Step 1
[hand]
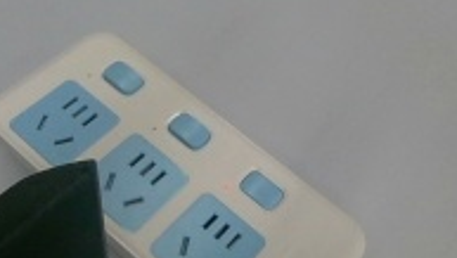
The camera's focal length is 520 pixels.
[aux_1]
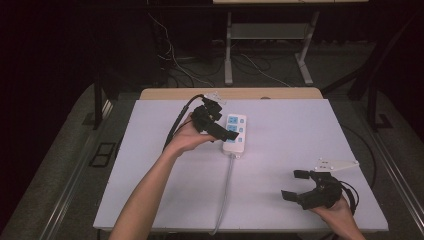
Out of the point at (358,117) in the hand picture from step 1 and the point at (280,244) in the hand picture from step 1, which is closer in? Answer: point at (280,244) in the hand picture from step 1
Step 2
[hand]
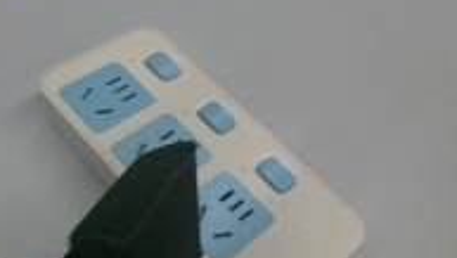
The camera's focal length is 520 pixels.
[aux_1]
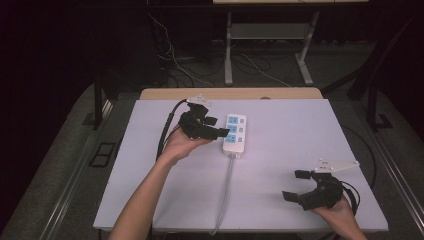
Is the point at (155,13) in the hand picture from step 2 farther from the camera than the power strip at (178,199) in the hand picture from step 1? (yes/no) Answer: Yes.
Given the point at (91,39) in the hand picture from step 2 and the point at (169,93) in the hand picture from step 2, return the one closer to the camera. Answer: point at (169,93) in the hand picture from step 2
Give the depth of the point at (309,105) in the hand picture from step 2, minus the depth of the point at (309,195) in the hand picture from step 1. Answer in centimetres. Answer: 8.5
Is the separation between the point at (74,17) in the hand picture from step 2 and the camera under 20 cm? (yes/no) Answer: No.
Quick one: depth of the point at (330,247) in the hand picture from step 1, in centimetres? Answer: 20.8
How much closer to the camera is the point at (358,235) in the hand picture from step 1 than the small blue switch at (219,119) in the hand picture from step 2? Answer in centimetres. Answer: 4.4
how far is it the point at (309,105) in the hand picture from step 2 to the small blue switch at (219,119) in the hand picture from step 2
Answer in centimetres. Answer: 7.4
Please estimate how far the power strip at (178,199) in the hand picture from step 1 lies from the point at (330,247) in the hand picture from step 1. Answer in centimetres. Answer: 6.6
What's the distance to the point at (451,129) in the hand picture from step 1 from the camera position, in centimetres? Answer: 27.1
